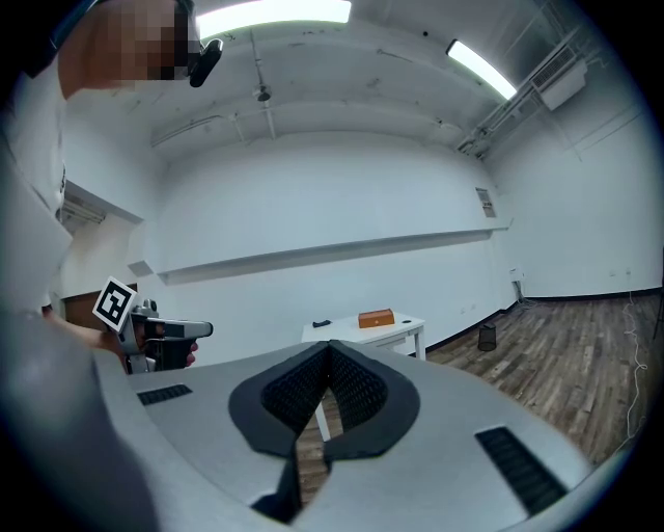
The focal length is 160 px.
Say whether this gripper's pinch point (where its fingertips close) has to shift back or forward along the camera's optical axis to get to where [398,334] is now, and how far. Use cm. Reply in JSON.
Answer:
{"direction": "forward", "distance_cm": 75.2}

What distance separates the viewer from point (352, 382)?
0.07 meters

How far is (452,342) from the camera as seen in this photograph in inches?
64.26

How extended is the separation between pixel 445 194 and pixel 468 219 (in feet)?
1.65

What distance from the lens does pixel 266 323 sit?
1.50m

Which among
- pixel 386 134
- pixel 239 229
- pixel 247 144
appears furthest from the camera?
pixel 386 134

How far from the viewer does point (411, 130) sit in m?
1.78

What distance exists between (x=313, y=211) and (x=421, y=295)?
157.4 cm

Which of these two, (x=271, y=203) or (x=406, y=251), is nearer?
(x=271, y=203)

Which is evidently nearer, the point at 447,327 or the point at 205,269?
the point at 205,269

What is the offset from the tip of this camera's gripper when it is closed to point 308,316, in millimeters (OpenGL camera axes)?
(-225, -488, -1453)

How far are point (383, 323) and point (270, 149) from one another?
7.361 feet

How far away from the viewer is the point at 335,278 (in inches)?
64.58

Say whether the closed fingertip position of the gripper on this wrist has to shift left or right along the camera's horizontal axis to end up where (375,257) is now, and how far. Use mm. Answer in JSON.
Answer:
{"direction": "right", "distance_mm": 501}

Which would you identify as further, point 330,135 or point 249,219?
point 330,135

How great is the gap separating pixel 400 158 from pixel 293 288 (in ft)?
7.16

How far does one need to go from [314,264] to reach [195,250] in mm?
1327

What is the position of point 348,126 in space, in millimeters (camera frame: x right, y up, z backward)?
(231, 1867, -1713)

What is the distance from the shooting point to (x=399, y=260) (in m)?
1.74

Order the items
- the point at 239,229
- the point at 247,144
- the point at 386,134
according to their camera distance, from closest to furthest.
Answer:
the point at 239,229 → the point at 247,144 → the point at 386,134

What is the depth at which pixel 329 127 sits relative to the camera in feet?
5.57

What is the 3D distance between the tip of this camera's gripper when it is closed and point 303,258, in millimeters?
1564

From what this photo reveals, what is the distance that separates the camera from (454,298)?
68.92 inches

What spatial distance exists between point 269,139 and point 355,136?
3.778 feet

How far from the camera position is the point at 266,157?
1.61 metres

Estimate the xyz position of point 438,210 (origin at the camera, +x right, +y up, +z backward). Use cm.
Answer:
(138.9, 69.4, -173.9)

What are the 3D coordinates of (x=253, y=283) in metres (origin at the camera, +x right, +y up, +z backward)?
(-0.818, -0.203, -1.550)
